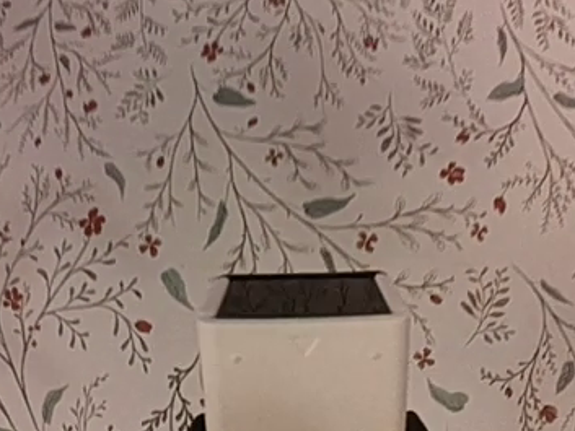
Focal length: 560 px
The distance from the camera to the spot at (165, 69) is 16 in.
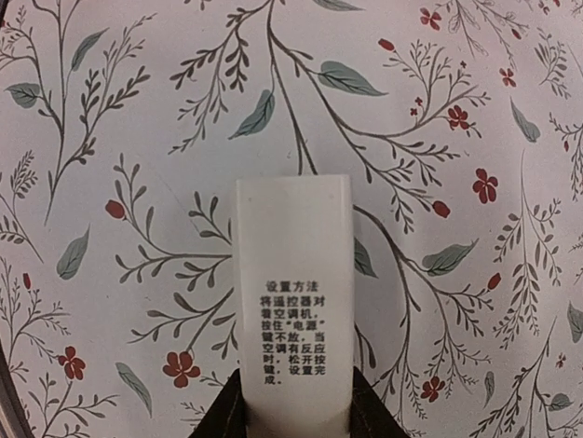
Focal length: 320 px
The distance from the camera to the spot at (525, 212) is 5 in.
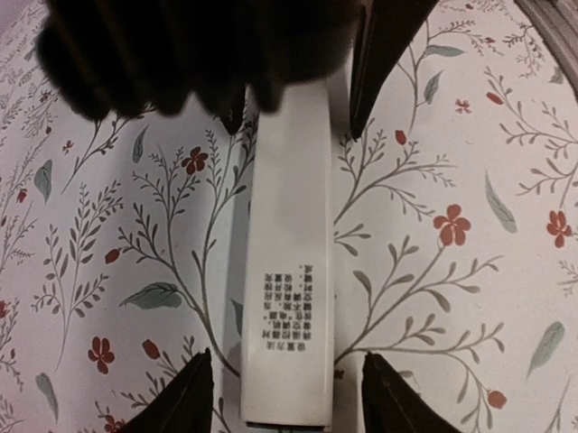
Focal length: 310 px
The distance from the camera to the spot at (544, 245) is 4 in.
